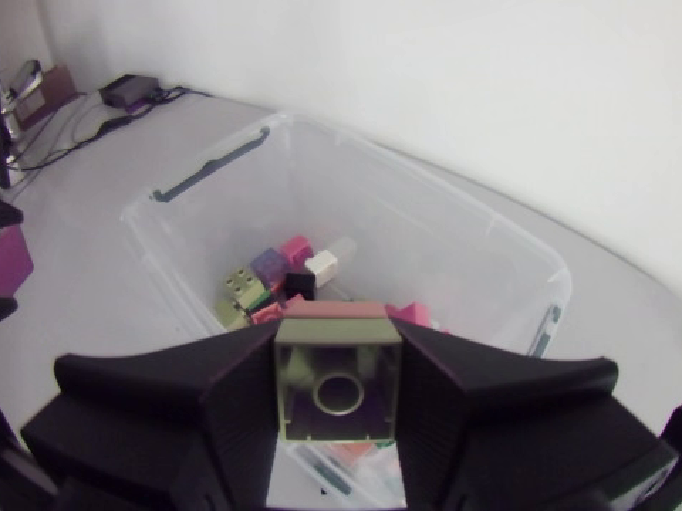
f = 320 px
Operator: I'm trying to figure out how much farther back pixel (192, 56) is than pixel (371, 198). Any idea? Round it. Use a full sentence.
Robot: The distance from the camera to pixel (192, 56) minus the distance to pixel (371, 198) comes out to 14 inches.
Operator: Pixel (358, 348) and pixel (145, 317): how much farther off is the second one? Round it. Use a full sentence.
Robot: Measured from the camera, pixel (145, 317) sits behind pixel (358, 348) by 10 inches.
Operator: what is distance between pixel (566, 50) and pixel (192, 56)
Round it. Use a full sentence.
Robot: Measured point to point, pixel (566, 50) and pixel (192, 56) are 31 inches apart.
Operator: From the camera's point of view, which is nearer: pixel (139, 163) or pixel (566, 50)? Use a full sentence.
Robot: Pixel (139, 163) and pixel (566, 50) differ in depth, and the closer of them is pixel (566, 50).
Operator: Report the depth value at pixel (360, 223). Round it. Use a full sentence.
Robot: The z-distance from the camera to pixel (360, 223) is 12 inches.
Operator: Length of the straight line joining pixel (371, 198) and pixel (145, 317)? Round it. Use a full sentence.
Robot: As the crow flies, pixel (371, 198) to pixel (145, 317) is 12 inches.
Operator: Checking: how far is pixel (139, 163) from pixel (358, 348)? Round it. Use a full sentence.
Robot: A string stretched from pixel (139, 163) to pixel (358, 348) would measure 25 inches.
